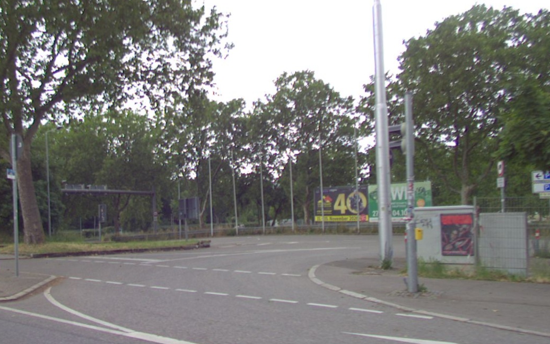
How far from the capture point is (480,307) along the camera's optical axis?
8355mm

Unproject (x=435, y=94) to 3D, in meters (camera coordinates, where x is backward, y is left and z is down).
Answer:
(-39.54, -10.72, -5.05)

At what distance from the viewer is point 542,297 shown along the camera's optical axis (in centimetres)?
893

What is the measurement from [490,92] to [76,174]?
40.8m

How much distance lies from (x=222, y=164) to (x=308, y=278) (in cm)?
4093

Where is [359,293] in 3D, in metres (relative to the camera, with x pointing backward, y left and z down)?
(-9.71, -1.46, 2.11)

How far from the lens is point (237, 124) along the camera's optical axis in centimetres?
5022

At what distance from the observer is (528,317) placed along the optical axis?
300 inches

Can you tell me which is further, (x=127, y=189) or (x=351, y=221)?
(x=127, y=189)

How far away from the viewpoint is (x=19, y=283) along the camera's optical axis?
9.75 m

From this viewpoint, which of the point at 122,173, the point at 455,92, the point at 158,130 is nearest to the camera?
the point at 455,92

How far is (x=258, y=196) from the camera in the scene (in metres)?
49.9

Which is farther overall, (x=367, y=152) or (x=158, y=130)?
(x=158, y=130)

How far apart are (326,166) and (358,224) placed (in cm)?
581

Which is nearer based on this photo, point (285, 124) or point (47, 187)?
point (47, 187)

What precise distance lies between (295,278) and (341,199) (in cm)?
3336

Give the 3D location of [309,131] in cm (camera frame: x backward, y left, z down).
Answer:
(-4587, -271, -321)

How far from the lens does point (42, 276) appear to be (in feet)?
38.0

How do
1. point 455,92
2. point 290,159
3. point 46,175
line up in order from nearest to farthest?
point 455,92
point 46,175
point 290,159

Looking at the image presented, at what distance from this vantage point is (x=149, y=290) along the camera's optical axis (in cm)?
998

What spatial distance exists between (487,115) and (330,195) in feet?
46.9

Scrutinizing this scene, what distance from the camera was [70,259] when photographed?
17.9 m

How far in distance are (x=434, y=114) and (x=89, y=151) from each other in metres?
36.0
